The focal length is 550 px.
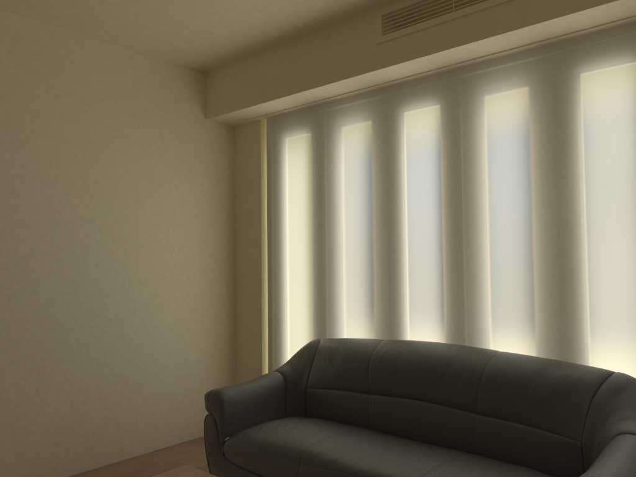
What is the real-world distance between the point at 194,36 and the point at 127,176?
111cm

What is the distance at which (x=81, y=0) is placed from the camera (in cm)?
334

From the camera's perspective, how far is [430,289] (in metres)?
3.48

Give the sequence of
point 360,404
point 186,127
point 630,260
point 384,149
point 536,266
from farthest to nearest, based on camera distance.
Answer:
point 186,127, point 384,149, point 360,404, point 536,266, point 630,260

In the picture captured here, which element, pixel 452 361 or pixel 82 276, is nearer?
pixel 452 361

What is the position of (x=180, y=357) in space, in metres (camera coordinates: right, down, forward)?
(-1.08, 0.94, 4.34)

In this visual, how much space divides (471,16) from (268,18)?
1.32m

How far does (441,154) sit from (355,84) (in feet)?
2.58

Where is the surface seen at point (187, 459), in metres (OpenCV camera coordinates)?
(-0.93, 1.58, 3.95)

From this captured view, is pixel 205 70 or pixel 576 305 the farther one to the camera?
pixel 205 70

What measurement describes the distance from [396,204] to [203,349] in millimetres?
2034

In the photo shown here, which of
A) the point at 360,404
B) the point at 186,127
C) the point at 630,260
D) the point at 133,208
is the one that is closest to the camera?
the point at 630,260

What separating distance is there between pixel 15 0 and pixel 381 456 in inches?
132

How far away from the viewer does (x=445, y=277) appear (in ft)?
11.2

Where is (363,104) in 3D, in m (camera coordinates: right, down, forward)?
(0.32, -0.94, 3.87)

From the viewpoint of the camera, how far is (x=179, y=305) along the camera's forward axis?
4350mm

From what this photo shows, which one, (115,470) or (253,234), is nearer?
(115,470)

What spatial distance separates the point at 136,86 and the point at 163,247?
123cm

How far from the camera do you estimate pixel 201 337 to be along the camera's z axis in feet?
14.7

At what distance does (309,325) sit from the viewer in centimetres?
416

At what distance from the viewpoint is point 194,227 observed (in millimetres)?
4482

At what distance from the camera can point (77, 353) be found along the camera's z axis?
3.73m

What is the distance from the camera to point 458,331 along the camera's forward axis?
335 centimetres
